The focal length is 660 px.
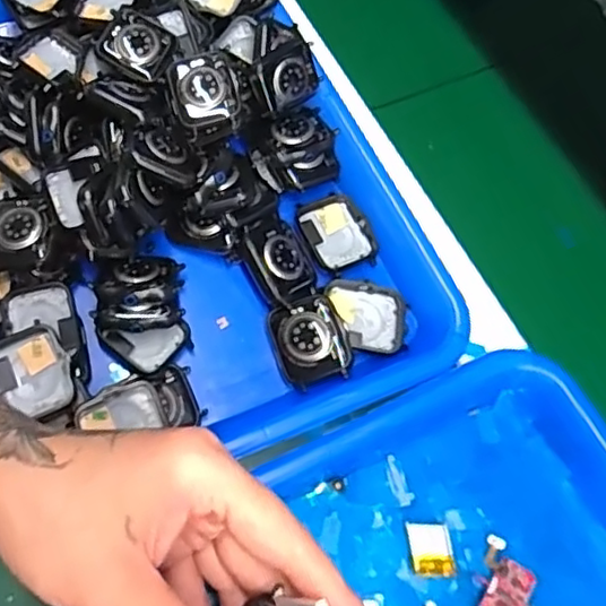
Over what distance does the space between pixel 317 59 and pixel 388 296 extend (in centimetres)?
14.4

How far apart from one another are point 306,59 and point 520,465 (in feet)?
0.782

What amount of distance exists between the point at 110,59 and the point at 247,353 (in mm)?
181

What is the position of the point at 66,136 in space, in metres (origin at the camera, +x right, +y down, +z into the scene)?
(-0.133, -0.093, 0.341)

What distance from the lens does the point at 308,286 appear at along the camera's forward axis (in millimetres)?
371

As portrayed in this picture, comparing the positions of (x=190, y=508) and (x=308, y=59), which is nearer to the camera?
(x=190, y=508)

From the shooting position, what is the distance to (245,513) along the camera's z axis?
0.238m

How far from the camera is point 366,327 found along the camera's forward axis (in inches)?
14.96

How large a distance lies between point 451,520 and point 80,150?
0.864 feet

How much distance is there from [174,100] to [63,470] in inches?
8.05

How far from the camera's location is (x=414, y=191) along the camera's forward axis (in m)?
0.441

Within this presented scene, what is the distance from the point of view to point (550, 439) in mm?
377

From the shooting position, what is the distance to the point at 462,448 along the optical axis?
0.370 metres

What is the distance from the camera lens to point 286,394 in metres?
0.363

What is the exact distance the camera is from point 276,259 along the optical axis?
1.180 ft

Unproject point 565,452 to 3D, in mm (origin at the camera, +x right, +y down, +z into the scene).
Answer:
(120, 68, 377)

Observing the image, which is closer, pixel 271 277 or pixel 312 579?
pixel 312 579

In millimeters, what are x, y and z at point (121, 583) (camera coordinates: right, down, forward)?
(-63, 91, 229)

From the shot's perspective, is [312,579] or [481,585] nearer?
[312,579]

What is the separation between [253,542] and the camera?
239 millimetres

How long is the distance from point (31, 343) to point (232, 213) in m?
0.126
